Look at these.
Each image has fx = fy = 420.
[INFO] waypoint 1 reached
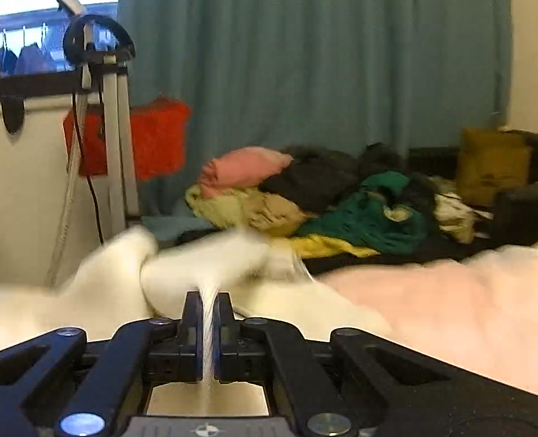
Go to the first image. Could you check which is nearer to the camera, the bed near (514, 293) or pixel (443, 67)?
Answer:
bed near (514, 293)
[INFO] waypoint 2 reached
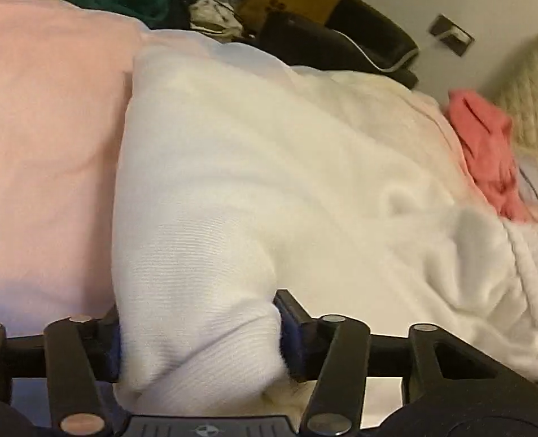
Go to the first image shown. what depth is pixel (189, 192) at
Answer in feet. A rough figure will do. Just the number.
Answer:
5
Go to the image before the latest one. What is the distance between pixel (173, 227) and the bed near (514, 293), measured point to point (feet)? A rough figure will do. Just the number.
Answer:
3
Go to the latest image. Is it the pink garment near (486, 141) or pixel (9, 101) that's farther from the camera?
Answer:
pink garment near (486, 141)
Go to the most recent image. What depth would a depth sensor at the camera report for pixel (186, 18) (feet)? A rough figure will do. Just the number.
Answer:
3
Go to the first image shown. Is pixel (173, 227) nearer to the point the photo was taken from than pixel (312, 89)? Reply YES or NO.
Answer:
YES
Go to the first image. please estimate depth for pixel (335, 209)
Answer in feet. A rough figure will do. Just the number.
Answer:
4
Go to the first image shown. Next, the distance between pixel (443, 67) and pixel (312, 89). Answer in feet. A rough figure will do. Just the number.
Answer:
2
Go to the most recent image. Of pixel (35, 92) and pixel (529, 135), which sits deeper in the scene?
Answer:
pixel (529, 135)
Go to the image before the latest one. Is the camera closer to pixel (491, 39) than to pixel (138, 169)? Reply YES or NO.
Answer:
NO
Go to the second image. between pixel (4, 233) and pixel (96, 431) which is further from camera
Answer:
pixel (4, 233)
